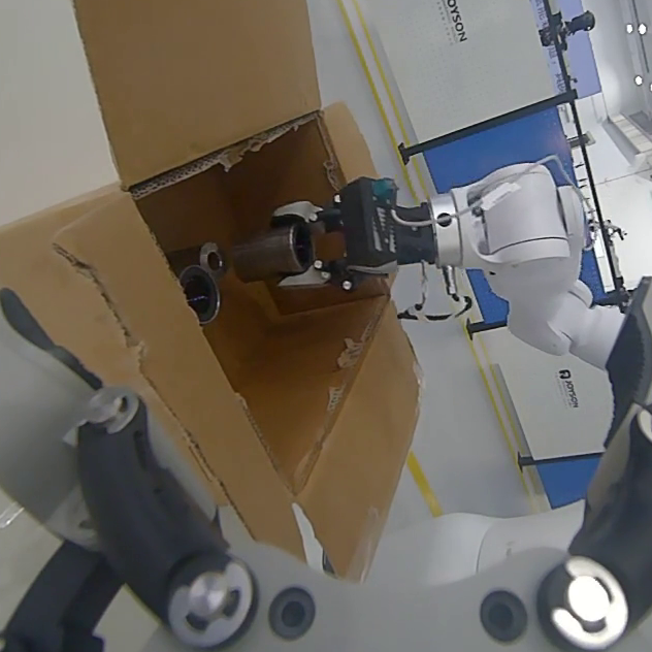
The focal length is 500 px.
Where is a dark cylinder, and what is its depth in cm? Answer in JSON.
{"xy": [286, 251], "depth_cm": 47.4}
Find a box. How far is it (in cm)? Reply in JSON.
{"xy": [290, 402], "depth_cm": 44.0}
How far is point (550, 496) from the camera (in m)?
4.162
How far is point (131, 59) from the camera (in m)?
0.252
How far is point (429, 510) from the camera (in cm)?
249.2
